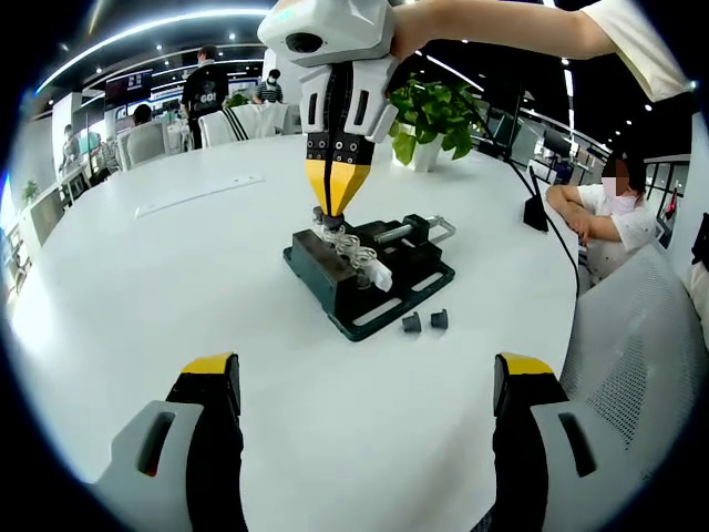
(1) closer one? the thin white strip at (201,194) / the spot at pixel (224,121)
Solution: the thin white strip at (201,194)
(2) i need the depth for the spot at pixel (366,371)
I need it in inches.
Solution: about 6.4 inches
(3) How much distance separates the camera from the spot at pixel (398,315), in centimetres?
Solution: about 21.0 centimetres
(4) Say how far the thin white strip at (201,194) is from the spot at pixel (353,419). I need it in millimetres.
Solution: about 472 millimetres
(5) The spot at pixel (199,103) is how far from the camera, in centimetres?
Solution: about 142.3 centimetres
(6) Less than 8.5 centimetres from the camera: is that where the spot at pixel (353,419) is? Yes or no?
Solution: no
